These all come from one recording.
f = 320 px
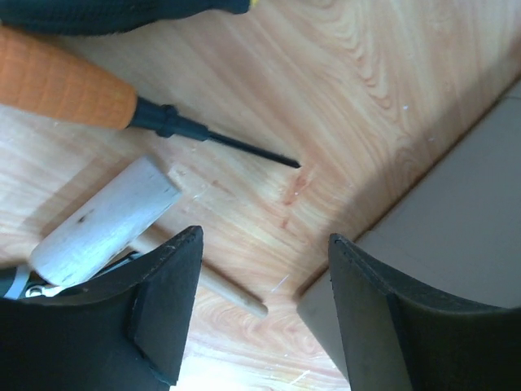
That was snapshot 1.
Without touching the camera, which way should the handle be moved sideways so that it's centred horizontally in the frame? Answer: right
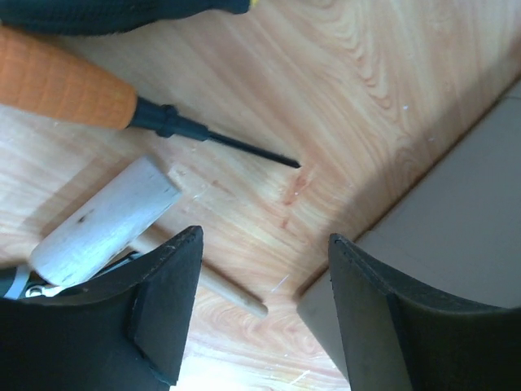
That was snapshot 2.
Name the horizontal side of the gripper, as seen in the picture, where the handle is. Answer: left
